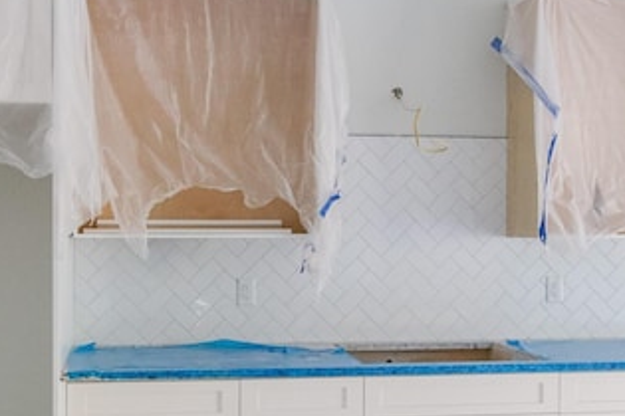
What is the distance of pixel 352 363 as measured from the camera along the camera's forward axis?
9.51 feet

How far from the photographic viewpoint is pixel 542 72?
10.4ft

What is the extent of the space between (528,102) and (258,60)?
3.44ft

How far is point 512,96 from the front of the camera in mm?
3447

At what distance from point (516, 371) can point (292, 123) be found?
1183mm

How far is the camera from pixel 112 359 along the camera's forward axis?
2867mm

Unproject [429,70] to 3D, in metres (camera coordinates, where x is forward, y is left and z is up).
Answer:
(3.44, -0.47, 0.55)

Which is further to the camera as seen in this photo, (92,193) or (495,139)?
(495,139)

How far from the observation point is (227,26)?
10.1 feet

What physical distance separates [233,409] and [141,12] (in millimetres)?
1438

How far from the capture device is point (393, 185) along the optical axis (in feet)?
11.1

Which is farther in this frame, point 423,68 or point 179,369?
point 423,68

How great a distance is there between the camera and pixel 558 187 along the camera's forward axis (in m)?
3.24

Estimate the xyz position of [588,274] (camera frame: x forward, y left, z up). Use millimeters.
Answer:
(3538, -1130, -276)

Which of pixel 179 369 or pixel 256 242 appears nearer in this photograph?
pixel 179 369

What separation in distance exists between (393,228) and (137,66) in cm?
118

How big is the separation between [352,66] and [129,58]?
895mm

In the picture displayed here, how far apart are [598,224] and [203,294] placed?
1.53 metres

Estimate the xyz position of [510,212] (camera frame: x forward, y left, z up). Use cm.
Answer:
(344, -79, -2)

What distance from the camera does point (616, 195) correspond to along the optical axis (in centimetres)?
333

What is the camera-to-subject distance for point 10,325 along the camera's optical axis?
3101 mm
